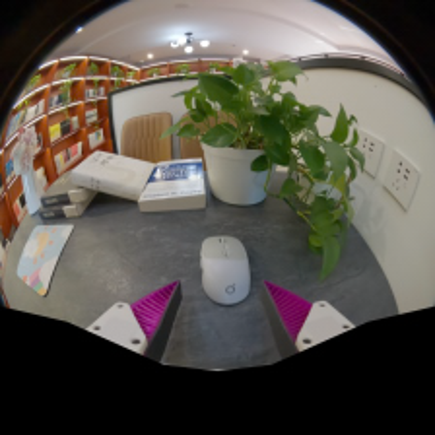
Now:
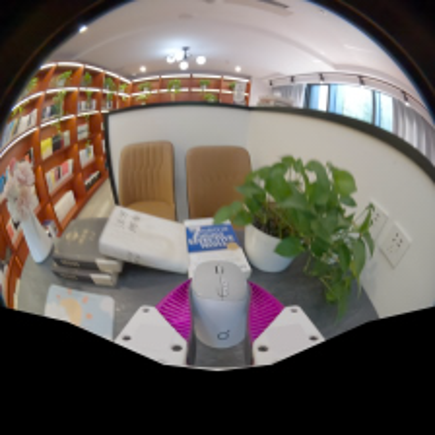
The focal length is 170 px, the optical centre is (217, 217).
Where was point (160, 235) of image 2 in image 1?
[125, 168]
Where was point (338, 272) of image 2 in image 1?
[323, 203]
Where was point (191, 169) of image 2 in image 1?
hidden
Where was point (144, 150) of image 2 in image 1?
[144, 121]
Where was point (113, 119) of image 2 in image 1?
[116, 97]
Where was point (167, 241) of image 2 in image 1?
[130, 173]
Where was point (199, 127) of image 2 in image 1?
hidden
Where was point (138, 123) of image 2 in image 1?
[139, 98]
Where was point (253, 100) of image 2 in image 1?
hidden
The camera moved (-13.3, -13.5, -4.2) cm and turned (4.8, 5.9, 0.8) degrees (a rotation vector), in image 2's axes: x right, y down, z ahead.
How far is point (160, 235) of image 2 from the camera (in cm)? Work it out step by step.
Same point in image 1: (125, 168)
Lens distortion: too large to triangulate
Depth by eye ≈ 39.9 cm
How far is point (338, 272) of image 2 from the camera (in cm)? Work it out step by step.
Same point in image 1: (323, 203)
Lens distortion: too large to triangulate
Depth by eye ≈ 30.1 cm
